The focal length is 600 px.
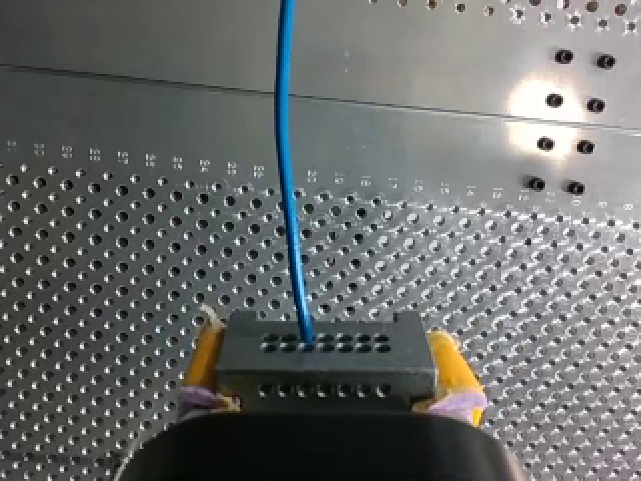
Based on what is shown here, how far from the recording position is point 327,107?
43.7 cm

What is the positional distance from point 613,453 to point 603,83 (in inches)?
12.47

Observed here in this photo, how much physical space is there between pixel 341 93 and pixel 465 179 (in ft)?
0.37

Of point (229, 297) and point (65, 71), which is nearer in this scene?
point (65, 71)

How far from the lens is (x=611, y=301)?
19.11 inches

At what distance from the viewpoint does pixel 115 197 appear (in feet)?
1.49

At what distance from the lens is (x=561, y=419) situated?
20.30 inches

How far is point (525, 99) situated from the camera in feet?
1.44

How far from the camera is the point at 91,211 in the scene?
0.46 m

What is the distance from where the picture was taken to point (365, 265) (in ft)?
1.55

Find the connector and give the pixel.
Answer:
(323, 351)

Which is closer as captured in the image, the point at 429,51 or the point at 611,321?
the point at 429,51

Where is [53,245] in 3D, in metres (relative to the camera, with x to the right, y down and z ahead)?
(-0.205, 0.004, 0.463)

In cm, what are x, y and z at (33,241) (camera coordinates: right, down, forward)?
(-21.9, 0.1, 46.1)

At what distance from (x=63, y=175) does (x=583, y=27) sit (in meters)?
0.39

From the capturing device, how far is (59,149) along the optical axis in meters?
0.44

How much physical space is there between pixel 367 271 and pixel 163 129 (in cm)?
18.7
